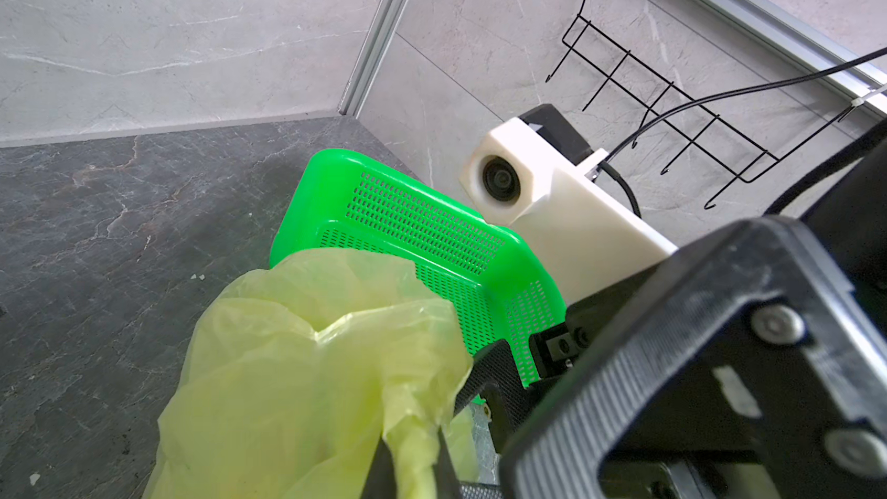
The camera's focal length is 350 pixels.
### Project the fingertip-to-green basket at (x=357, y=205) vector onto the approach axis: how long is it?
15.9 inches

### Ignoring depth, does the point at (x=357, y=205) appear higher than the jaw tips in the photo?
yes

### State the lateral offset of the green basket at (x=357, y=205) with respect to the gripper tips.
left 3.0 inches

